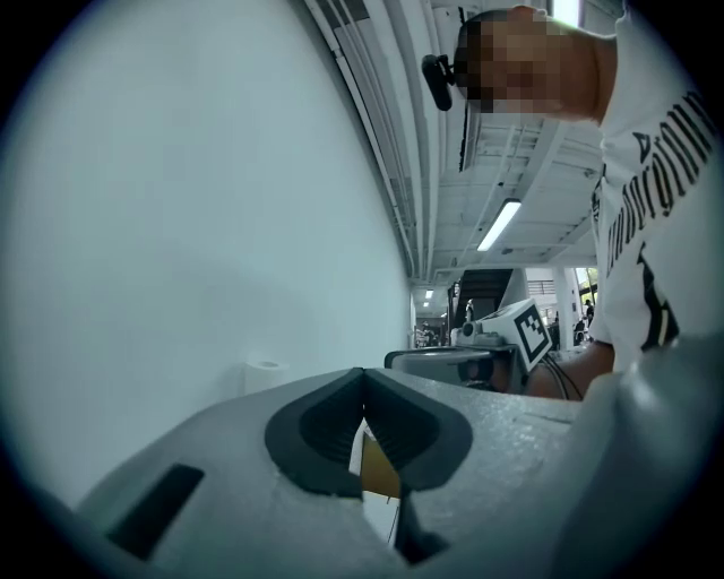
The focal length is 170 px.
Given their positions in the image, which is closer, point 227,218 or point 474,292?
point 227,218

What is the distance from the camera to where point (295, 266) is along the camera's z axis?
0.46m

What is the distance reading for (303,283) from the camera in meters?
0.49

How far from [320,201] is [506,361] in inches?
26.01

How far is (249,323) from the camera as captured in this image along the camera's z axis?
306mm

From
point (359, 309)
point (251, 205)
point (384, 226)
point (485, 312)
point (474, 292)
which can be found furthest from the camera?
point (474, 292)

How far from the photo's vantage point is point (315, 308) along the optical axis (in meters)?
0.54

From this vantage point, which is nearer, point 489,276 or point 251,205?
point 251,205

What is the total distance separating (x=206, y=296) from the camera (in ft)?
0.74

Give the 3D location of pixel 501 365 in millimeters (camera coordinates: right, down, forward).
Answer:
(150, 86, 143)

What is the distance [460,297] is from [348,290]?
4.04 meters

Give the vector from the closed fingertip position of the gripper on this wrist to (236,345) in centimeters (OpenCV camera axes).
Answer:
(-24.6, 6.1, 16.4)

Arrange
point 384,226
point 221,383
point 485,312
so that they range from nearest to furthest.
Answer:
point 221,383 → point 384,226 → point 485,312

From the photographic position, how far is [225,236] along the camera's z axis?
26.0cm

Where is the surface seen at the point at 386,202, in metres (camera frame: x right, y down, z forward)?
(0.261, -0.881, 1.702)

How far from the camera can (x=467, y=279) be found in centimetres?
376.8

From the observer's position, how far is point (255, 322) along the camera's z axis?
32.0 centimetres

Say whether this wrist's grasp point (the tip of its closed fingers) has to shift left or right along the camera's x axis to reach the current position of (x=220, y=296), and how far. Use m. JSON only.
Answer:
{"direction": "left", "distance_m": 0.258}

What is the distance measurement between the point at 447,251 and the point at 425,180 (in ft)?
7.08

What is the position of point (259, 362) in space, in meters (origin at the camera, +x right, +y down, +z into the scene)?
(-0.222, 0.168, 0.321)

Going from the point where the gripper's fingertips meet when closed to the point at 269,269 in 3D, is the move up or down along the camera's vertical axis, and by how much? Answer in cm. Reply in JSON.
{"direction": "up", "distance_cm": 9.0}

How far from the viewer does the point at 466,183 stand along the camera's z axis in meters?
1.62

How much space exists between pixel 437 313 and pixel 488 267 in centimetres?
197.7

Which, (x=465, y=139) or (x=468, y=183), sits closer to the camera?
(x=465, y=139)

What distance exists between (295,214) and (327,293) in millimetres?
295

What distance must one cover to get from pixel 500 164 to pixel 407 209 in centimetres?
107.6

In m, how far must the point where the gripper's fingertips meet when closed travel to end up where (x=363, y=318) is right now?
0.90
